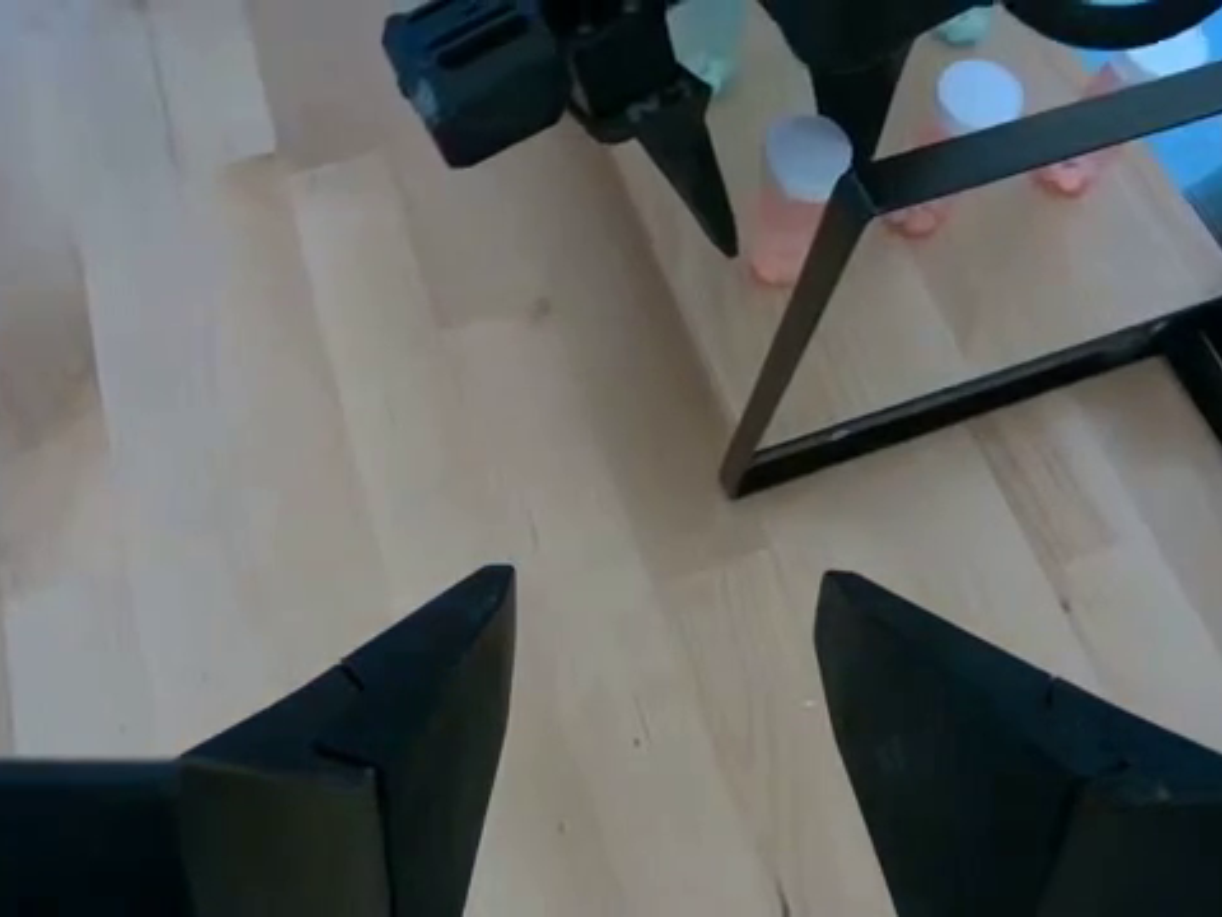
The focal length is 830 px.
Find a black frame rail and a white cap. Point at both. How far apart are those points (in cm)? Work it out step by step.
Black frame rail: pixel (907, 179), depth ≈ 15.3 cm
White cap: pixel (805, 143), depth ≈ 24.3 cm
Gap across the image ≈ 4.2 cm
Depth gap = 24.3 − 15.3 = 9.0 cm
Straight-line distance = √(gap across the image² + depth gap²) = √(4.2² + 9.0²) = 9.9 cm
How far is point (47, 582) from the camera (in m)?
0.31
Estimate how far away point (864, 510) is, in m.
0.32
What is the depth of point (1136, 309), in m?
0.29
